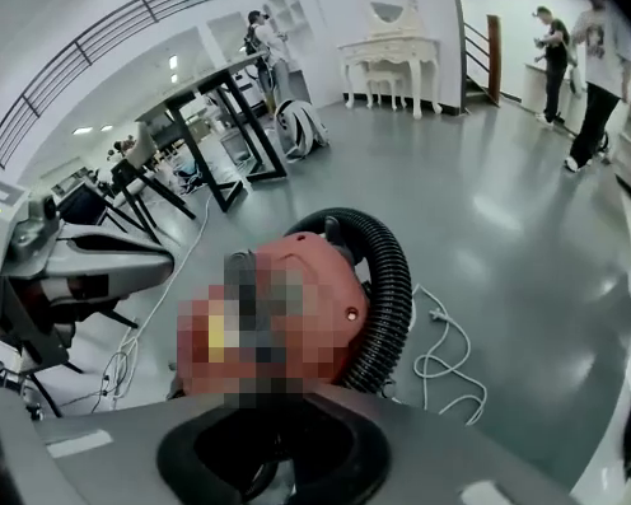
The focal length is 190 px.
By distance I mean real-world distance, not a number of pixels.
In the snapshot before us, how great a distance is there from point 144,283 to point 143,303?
1.154 m

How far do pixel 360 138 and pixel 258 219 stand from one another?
1137 millimetres

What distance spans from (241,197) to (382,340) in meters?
1.355

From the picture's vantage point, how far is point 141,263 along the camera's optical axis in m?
0.117

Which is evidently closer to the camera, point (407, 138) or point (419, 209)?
point (419, 209)

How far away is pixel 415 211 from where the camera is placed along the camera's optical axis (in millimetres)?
873

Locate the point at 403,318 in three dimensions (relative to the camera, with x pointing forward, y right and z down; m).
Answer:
(0.169, 0.083, 0.059)

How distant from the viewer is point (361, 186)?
3.517ft

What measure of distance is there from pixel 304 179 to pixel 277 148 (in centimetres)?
79.0

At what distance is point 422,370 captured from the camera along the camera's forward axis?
1.550 feet

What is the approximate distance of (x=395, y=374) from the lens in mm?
484

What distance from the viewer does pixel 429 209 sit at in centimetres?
86.7

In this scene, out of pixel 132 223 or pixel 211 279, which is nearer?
pixel 211 279

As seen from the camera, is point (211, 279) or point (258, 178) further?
point (258, 178)

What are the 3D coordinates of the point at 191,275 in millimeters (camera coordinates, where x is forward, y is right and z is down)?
(896, -663, 110)

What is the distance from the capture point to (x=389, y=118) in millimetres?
1762

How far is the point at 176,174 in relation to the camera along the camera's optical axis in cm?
181.4

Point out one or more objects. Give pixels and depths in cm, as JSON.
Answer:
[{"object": "vacuum hose", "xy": [392, 290], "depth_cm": 18.2}]
